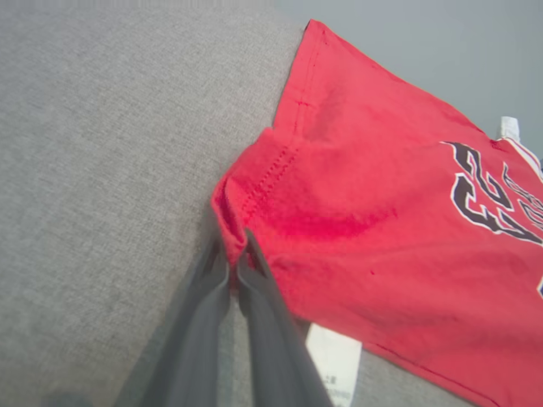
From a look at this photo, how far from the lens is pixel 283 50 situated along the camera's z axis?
0.234 metres

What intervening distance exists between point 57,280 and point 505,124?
48.3 centimetres

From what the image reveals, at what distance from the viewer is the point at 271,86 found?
0.621 feet

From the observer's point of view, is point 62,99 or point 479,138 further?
point 479,138

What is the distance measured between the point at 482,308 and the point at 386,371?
0.059 meters

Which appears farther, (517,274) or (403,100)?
(403,100)

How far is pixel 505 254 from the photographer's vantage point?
0.170 meters

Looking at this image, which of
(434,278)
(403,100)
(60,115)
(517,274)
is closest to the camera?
(60,115)

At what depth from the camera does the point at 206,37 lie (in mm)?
194

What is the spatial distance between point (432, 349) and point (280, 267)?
0.077m

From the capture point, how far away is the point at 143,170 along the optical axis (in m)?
0.114

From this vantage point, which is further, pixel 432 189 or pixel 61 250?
pixel 432 189

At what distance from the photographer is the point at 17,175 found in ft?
0.299

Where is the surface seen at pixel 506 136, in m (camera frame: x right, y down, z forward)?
(0.279, -0.080, 0.356)

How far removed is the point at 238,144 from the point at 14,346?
4.64 inches

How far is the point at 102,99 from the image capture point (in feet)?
0.405

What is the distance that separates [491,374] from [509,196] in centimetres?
17.6

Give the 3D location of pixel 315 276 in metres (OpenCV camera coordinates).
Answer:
(0.017, 0.028, 0.112)

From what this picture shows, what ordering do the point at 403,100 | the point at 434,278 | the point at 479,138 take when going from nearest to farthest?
the point at 434,278, the point at 403,100, the point at 479,138

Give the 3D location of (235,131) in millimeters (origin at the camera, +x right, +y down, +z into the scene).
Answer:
(-20, -38, 149)

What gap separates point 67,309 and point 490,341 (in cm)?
17.7

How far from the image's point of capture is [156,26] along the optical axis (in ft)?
0.573

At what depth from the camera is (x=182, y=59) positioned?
16.6 centimetres
